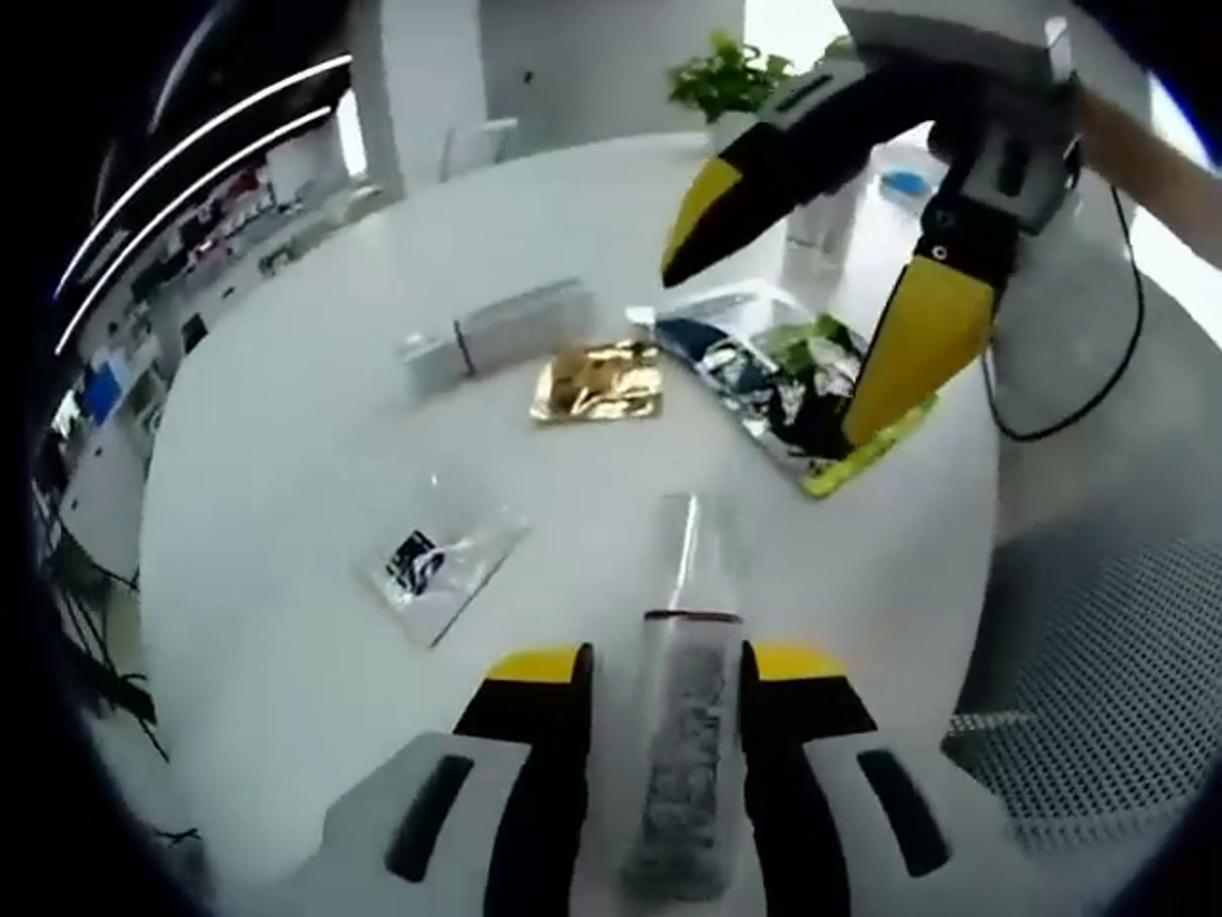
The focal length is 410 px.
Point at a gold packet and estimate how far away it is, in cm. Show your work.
Pixel: (608, 381)
Edges: (537, 384), (659, 378)
Span in pixels = sqrt((659 - 537)^2 + (384 - 378)^2) = 122 px
True span ≈ 6.3 cm
Depth = focal length * true span / span in pixels = 410 * 6.3 / 122 = 21.2 cm
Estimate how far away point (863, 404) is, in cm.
8.0
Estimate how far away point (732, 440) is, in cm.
17.8
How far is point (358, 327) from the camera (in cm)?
26.6
